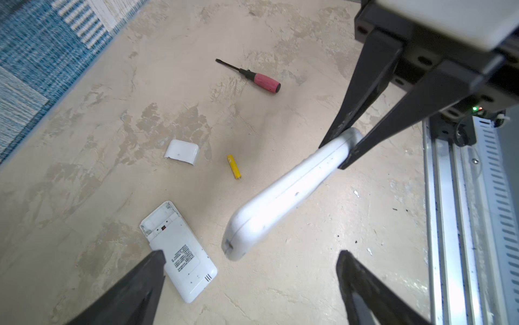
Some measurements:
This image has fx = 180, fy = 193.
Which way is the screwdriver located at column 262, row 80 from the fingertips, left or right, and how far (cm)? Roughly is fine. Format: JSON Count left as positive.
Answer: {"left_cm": -3}
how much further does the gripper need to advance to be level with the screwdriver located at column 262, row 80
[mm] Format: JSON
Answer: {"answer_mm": 333}
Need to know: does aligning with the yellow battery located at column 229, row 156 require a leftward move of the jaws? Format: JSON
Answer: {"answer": true}
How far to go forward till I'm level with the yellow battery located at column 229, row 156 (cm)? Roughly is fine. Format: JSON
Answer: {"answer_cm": 22}
